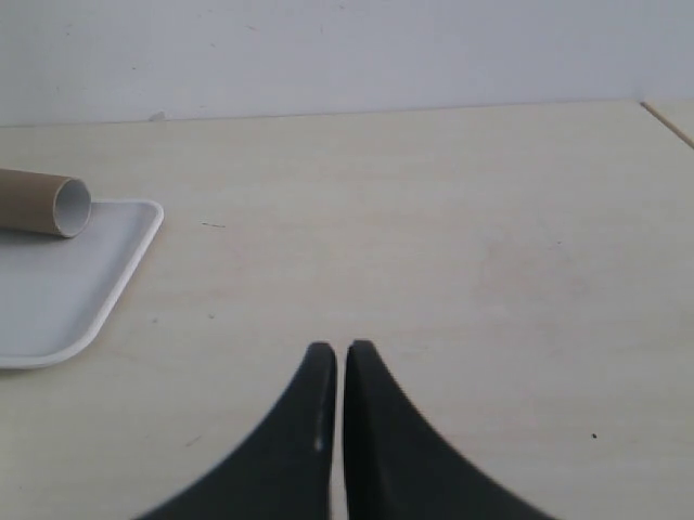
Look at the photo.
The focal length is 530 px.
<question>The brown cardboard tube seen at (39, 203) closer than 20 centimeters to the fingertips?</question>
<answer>No</answer>
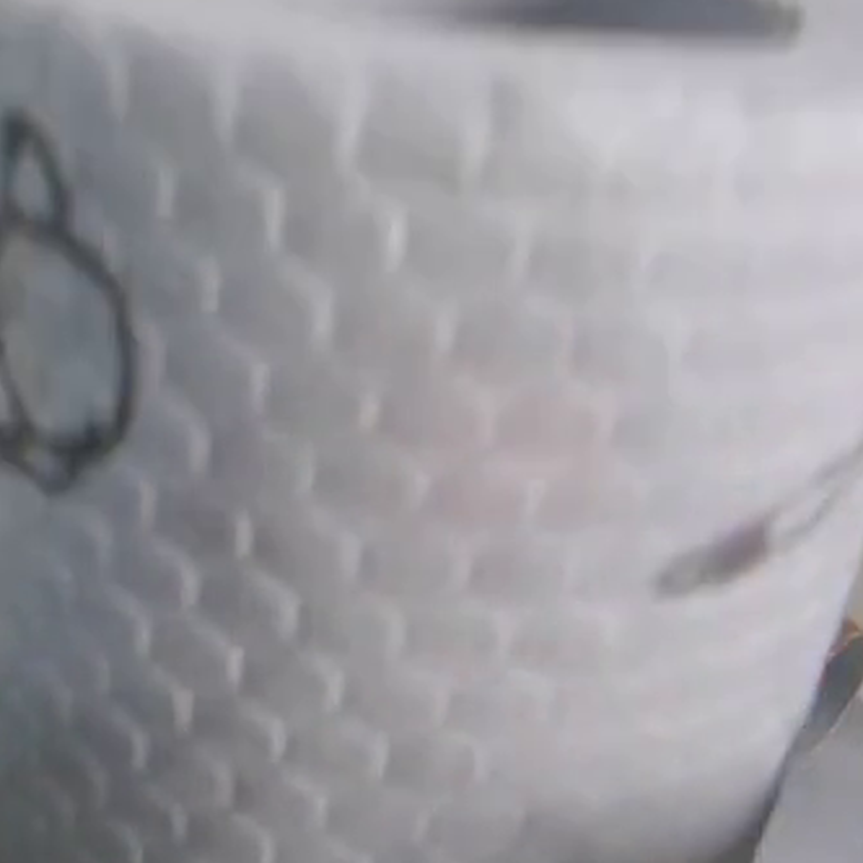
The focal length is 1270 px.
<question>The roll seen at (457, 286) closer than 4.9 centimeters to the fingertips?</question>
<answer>No</answer>
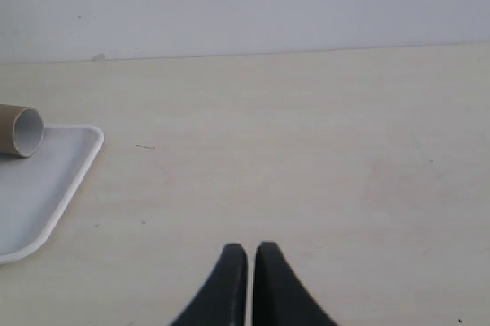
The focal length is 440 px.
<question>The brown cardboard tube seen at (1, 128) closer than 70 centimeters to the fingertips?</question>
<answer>Yes</answer>
